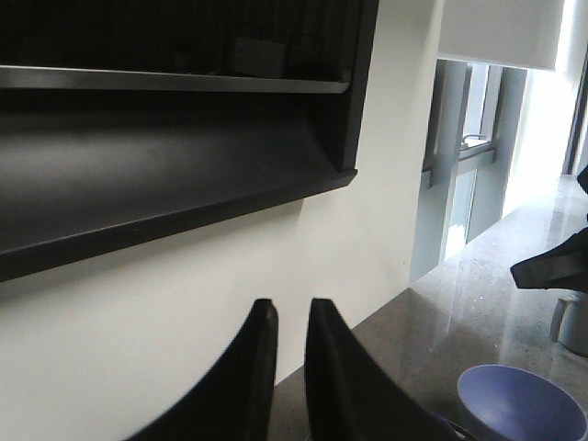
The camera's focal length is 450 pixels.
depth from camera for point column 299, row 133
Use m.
Roughly 0.517 m from the viewpoint.
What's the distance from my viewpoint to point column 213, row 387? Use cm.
Approximately 7.3 cm.
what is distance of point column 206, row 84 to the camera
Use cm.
The camera is 36.1 cm from point column 206, row 84.
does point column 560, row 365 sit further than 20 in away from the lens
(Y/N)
Y.
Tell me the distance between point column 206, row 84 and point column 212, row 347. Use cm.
They're about 31.2 cm apart.
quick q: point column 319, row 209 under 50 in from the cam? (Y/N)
Y.
